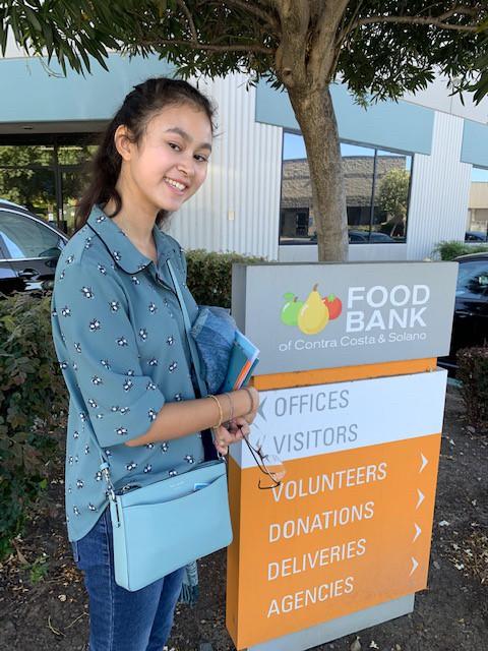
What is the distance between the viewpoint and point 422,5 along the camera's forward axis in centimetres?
279

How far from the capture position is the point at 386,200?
1294 centimetres

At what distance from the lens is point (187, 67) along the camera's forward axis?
323 cm

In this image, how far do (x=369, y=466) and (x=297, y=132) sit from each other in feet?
31.7

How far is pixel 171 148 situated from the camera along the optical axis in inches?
48.8

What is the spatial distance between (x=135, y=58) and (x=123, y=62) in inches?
10.2

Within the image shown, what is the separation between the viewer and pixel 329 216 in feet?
8.80

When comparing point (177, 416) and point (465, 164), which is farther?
point (465, 164)

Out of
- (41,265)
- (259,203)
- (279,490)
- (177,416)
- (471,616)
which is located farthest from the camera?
(259,203)

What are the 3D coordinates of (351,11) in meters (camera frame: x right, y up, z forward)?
(0.60, 1.75, 2.89)

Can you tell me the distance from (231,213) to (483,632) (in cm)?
841

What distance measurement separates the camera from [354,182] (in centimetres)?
1210

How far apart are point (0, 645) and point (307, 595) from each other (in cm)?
123

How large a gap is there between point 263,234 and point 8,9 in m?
8.55

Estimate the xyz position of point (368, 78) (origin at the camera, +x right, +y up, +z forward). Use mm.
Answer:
(820, 1623, 3412)

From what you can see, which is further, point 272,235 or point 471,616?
point 272,235

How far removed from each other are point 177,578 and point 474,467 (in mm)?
2719

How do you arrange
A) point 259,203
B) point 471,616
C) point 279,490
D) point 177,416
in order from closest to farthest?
point 177,416 < point 279,490 < point 471,616 < point 259,203

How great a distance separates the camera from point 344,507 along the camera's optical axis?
2.02m

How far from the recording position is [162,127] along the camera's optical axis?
1230mm

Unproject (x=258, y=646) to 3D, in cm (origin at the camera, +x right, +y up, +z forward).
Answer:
(6, -123, 198)

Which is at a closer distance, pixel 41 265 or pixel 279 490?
pixel 279 490

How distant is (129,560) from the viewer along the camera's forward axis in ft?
3.88
